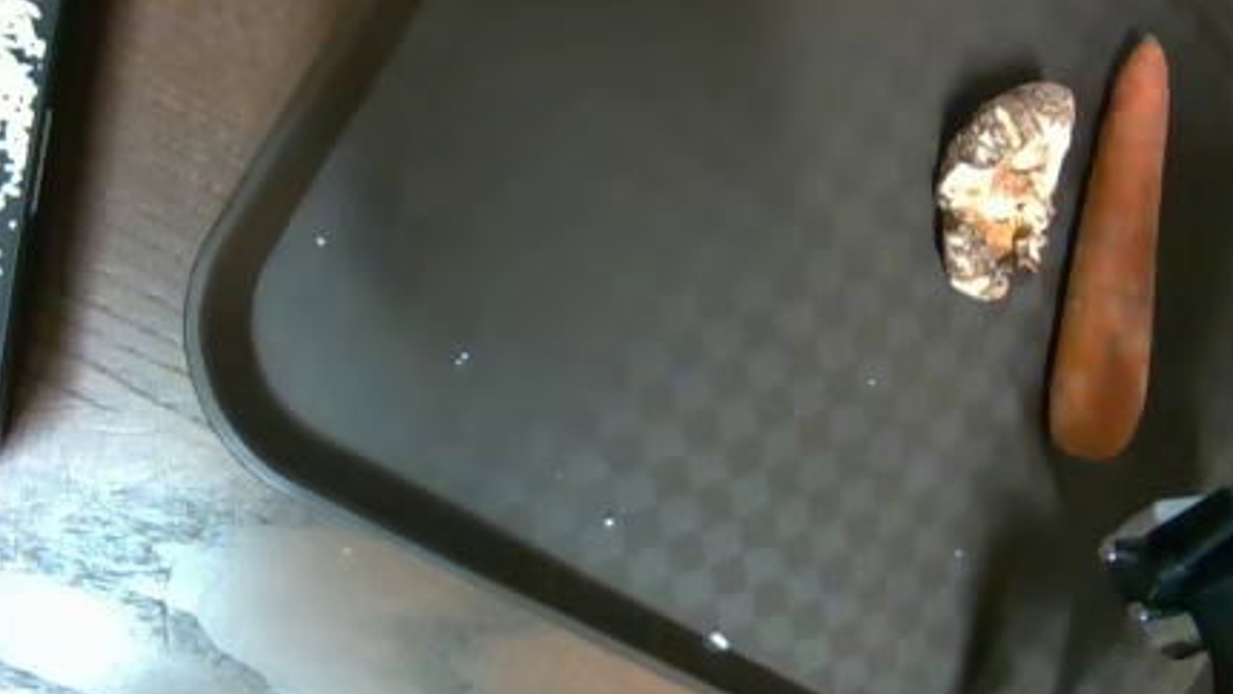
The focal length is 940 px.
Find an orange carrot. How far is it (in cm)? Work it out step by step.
Position in the image: (1105, 334)
Endpoints: (1090, 458), (1142, 42)
Apparent span = √((1142 - 1090)² + (458 - 42)²) = 419 px
Real span ≈ 14.0 cm
Distance = focal length · real span / apparent span = 940 · 14.0 / 419 = 31.4 cm
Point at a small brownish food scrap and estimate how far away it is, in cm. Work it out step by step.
Position in the image: (1002, 162)
Endpoints: (972, 294), (1022, 88)
Apparent span = √((1022 - 972)² + (294 - 88)²) = 212 px
Real span ≈ 6.4 cm
Distance = focal length · real span / apparent span = 940 · 6.4 / 212 = 28.4 cm
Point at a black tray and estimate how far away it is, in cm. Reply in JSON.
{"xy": [589, 334], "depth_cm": 26.8}
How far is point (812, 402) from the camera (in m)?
0.296
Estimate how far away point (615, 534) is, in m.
0.283
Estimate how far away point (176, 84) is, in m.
0.224
